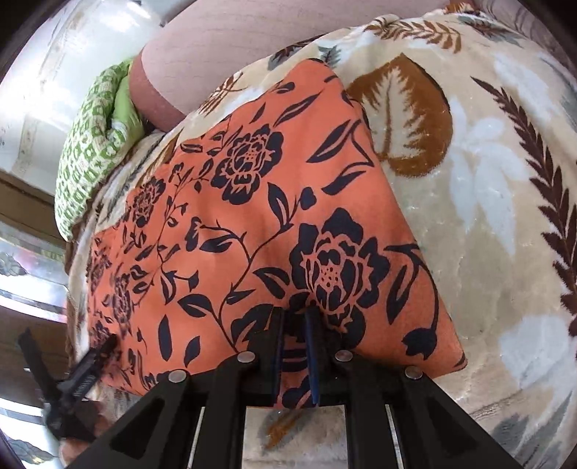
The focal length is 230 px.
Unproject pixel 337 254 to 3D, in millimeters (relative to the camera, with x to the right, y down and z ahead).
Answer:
(21, 9, 97)

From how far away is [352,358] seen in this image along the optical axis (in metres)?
0.07

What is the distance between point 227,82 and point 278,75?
14.0cm

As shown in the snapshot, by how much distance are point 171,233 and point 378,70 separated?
0.830 feet

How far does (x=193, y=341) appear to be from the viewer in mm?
128

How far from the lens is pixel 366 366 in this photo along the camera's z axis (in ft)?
0.21

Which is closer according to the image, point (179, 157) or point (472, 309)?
point (472, 309)

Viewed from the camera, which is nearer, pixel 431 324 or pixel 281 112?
pixel 431 324

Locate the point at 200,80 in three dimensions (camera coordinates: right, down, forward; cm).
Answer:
(-16.4, -29.5, 33.0)

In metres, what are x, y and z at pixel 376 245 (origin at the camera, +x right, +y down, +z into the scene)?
(0.035, 0.004, 0.087)

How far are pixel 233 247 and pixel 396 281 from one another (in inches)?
3.91

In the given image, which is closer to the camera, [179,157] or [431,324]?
[431,324]

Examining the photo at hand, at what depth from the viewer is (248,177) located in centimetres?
15.8

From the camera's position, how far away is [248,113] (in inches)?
7.87

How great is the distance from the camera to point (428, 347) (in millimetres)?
68

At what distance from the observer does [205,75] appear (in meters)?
0.32

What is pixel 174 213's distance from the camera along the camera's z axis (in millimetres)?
196

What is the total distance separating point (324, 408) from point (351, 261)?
0.286ft

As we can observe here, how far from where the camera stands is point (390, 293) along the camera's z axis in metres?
0.08

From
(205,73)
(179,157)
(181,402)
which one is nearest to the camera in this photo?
(181,402)

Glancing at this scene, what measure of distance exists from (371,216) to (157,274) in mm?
176

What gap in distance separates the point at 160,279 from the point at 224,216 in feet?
0.26

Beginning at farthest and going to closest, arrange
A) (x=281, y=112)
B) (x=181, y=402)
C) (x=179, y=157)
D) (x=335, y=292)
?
(x=179, y=157)
(x=281, y=112)
(x=335, y=292)
(x=181, y=402)
